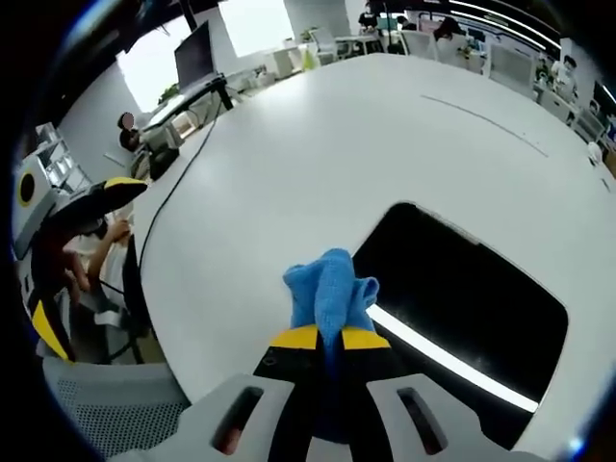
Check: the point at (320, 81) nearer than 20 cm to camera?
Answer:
no
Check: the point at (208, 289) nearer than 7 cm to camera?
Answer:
no
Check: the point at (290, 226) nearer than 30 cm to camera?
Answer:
yes
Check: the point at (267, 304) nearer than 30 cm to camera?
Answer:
yes
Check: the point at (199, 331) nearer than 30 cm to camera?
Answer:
yes
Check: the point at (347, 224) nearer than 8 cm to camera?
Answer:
no
